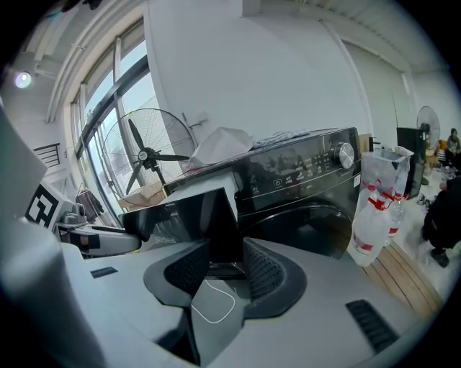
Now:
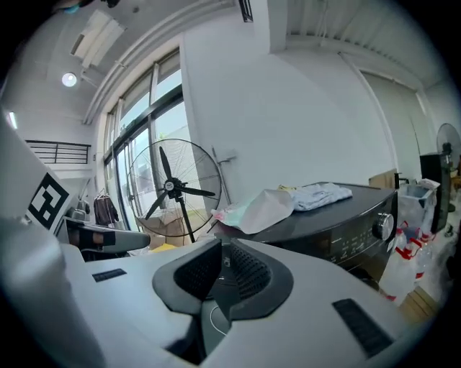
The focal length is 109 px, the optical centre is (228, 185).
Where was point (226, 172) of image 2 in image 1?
[198, 135]
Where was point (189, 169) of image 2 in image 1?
[161, 137]
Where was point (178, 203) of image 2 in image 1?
[155, 173]
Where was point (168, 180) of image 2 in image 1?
[141, 150]
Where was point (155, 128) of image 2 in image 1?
[122, 105]
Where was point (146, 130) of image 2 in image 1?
[114, 110]
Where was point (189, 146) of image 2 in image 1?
[158, 113]
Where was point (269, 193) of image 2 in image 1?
[225, 131]
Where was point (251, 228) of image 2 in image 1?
[209, 160]
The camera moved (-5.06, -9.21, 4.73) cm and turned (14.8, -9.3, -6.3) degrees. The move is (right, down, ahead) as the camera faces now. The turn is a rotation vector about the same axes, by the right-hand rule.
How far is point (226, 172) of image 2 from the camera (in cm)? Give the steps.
In image 1: (198, 135)
Lens distortion: small
Without the rotation = (198, 135) rotated by (-14.8, 9.3, 6.3) degrees = (222, 165)
Disparity in y = 165 - 172 = -7 px, too small to triangulate
Estimated depth ≈ 95.9 cm
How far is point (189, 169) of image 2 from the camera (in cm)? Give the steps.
In image 1: (161, 137)
Lens distortion: too large to triangulate
Estimated depth ≈ 91.4 cm
